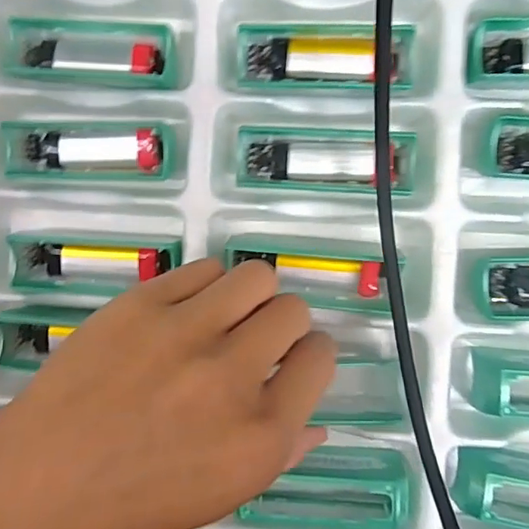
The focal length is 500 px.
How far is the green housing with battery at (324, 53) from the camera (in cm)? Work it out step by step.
Edge pixels: (237, 54), (410, 57)
Real span ~ 8.0 cm
Apparent span = sqrt((410 - 237)**2 + (57 - 54)**2) = 173 px
Depth = focal length * real span / apparent span = 500 * 8.0 / 173 = 23.1 cm
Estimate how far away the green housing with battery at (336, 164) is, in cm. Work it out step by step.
Edge pixels: (237, 156), (413, 164)
Real span ~ 8.1 cm
Apparent span = sqrt((413 - 237)**2 + (164 - 156)**2) = 176 px
Depth = focal length * real span / apparent span = 500 * 8.1 / 176 = 23.0 cm
